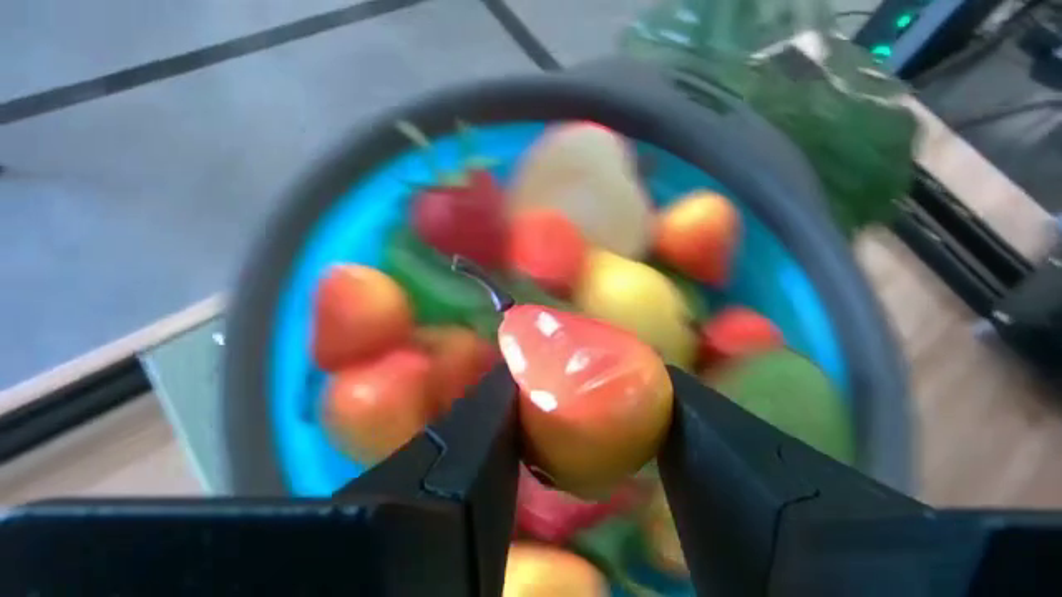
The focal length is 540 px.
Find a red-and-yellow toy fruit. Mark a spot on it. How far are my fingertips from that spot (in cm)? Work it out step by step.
Where the fingertips would meet: at (584, 397), depth ≈ 11.0 cm
Red-and-yellow toy fruit: at (584, 395), depth ≈ 8.5 cm
Ahead = object depth − fingertip depth = 8.5 − 11.0 = -2.5 cm
Right of the fingertips ≈ -0.2 cm
Down from the fingertips ≈ -0.5 cm
Distance = √(ahead² + right² + down²) = √((-2.5)² + (-0.2)² + (-0.5)²) = 2.6 cm
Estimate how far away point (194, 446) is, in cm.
19.8
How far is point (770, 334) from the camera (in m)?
0.188
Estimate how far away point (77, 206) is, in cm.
127.6
